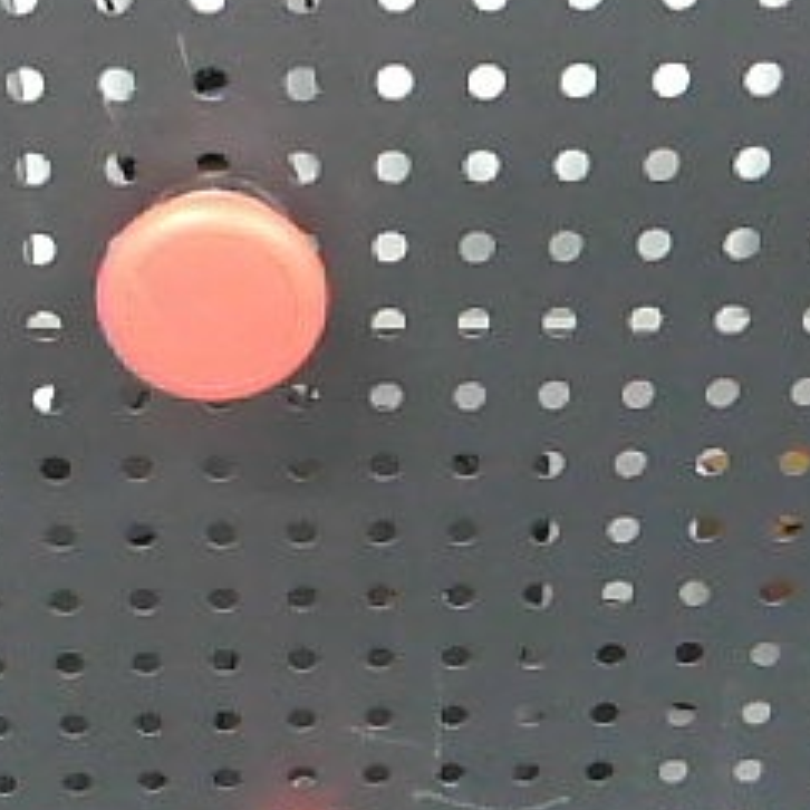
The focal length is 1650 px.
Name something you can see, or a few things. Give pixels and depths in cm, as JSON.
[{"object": "black perforated pegboard panel", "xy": [798, 35], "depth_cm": 27.9}]
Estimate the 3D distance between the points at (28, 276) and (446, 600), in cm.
10.7
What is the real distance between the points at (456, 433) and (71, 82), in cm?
9.9
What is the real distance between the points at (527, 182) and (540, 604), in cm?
9.3
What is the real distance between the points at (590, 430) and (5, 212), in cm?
11.7
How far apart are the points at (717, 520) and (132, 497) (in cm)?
11.5
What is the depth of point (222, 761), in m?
0.348
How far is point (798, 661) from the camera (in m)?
0.342
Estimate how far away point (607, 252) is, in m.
0.295
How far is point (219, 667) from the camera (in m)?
0.338
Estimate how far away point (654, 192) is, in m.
0.290
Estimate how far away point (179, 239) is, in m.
0.270
